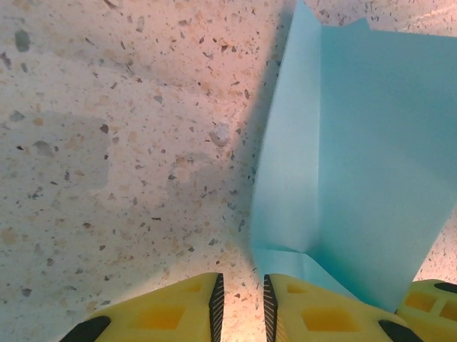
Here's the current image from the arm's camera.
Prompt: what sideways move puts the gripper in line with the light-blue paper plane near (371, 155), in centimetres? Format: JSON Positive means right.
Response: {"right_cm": 5.5}

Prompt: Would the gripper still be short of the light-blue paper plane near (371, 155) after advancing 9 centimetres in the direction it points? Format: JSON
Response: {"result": false}

